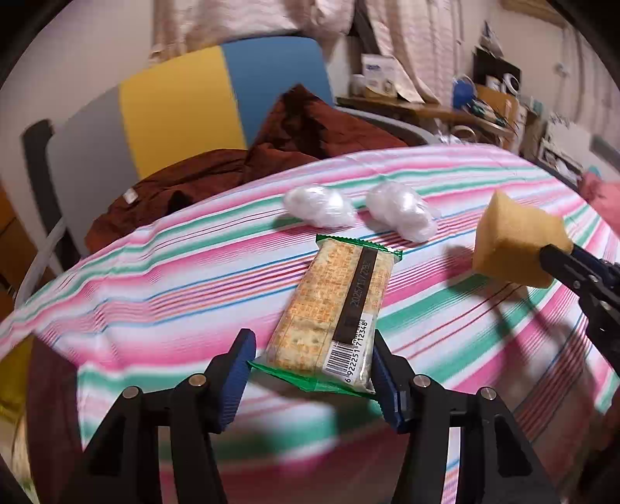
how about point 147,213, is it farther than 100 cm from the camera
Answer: Nope.
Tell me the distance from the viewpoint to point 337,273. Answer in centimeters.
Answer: About 13.1 cm.
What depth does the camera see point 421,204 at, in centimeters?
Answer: About 18.7 cm.
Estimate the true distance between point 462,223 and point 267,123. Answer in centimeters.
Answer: About 55.1 cm.
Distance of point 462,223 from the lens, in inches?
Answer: About 8.4 in.
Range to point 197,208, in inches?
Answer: About 10.7 in.
